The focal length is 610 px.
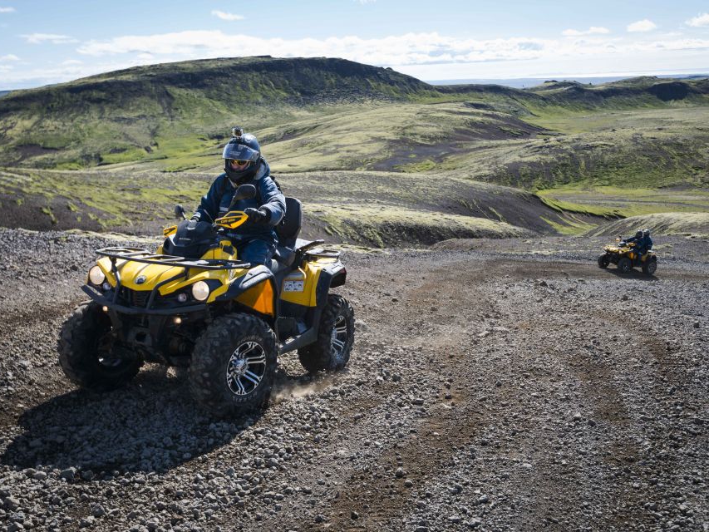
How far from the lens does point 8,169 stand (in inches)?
1389

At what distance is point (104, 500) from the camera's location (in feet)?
20.6

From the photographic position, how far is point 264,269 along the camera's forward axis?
876 cm

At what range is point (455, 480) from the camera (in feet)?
23.2

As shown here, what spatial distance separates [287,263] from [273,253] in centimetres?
37

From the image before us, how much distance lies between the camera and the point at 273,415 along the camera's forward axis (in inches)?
337

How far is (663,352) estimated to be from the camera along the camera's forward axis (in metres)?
11.9

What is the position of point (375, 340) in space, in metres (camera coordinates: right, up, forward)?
(0.44, -1.59, 13.03)

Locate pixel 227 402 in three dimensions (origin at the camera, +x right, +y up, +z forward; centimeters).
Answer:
(-164, -176, 790)

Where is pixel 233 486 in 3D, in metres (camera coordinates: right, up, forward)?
(-1.33, -2.42, 6.73)

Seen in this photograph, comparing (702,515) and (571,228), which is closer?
(702,515)

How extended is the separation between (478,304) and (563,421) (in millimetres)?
9034

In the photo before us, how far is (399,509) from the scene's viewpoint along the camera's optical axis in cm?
651

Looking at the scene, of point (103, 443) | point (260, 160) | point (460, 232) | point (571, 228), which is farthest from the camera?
point (571, 228)

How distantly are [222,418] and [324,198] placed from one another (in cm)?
4209

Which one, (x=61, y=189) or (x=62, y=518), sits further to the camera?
(x=61, y=189)

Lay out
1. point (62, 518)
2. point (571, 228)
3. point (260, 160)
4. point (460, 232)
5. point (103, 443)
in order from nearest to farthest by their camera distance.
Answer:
point (62, 518) → point (103, 443) → point (260, 160) → point (460, 232) → point (571, 228)

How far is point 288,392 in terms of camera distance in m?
9.73

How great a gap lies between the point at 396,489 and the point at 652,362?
22.0ft

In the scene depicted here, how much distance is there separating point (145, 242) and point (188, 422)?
17.0 meters

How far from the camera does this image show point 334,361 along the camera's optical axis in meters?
10.5

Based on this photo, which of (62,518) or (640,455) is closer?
(62,518)

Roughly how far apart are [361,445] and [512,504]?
6.99 ft
